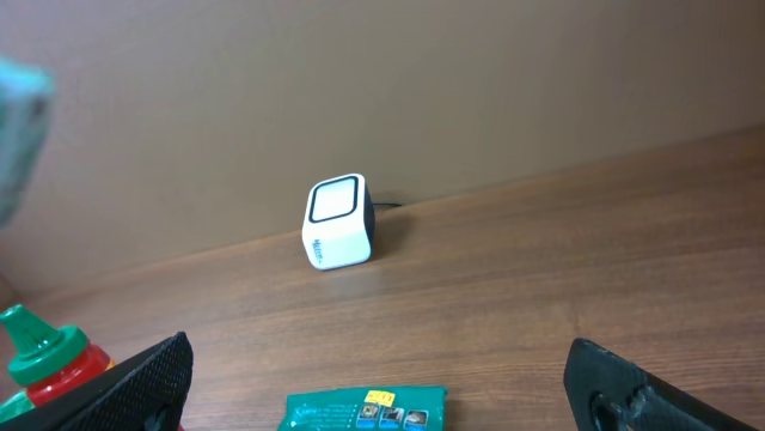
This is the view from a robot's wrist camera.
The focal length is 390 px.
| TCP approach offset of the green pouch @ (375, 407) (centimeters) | 12.5 |
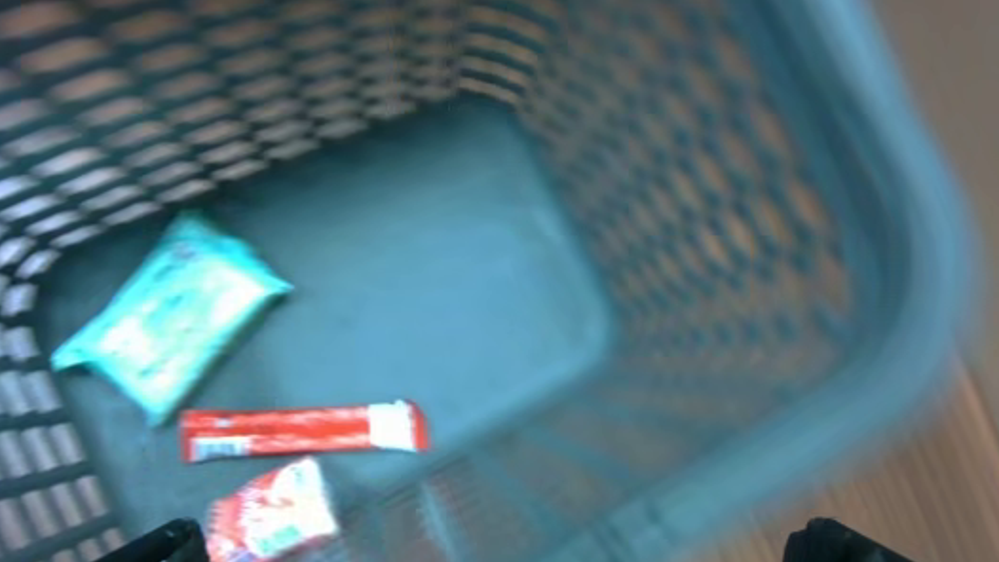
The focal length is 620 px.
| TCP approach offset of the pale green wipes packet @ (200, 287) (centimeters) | 30.0 |
